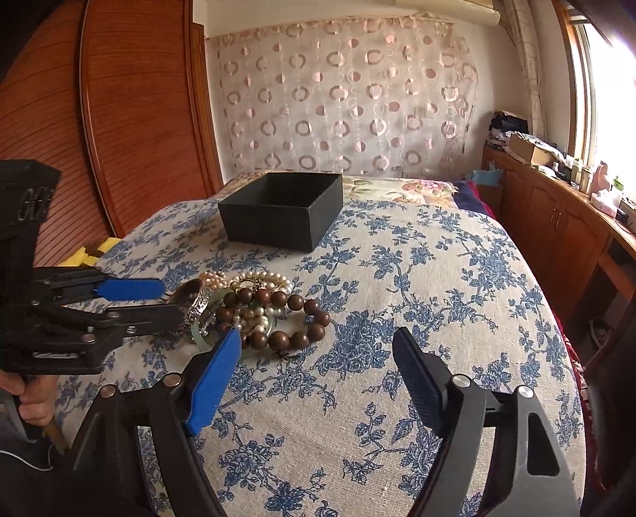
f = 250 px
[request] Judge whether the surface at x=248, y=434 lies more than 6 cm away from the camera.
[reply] Yes
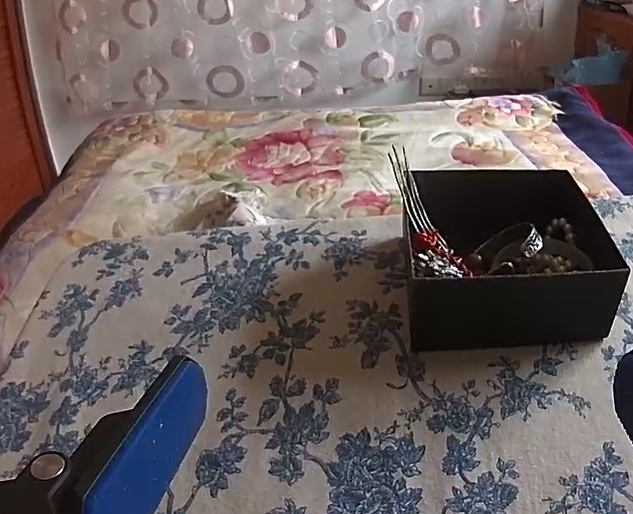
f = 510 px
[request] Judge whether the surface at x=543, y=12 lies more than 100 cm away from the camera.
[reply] Yes
